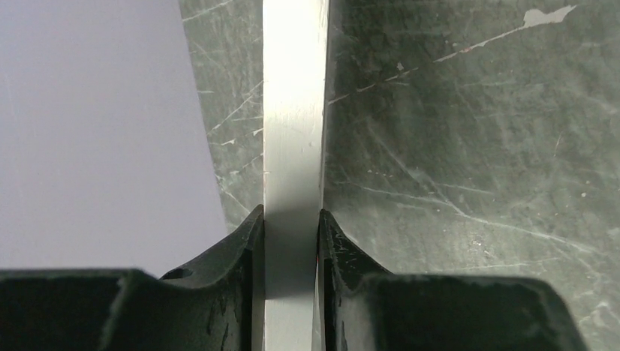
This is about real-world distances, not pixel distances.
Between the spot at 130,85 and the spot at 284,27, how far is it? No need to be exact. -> From the spot at 284,27 to the spot at 130,85 it is 594 millimeters.
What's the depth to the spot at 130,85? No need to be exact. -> The camera is separated from the spot at 130,85 by 586 millimeters.
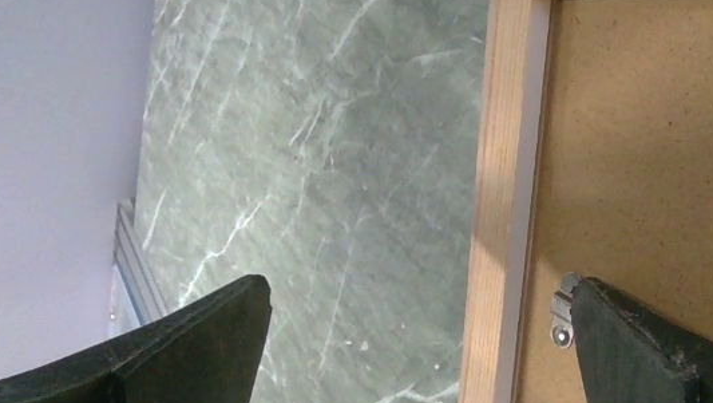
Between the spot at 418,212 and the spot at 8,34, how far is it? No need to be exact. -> From the spot at 8,34 to the spot at 418,212 it is 356 millimeters.
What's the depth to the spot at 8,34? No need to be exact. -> The camera is separated from the spot at 8,34 by 434 millimeters.
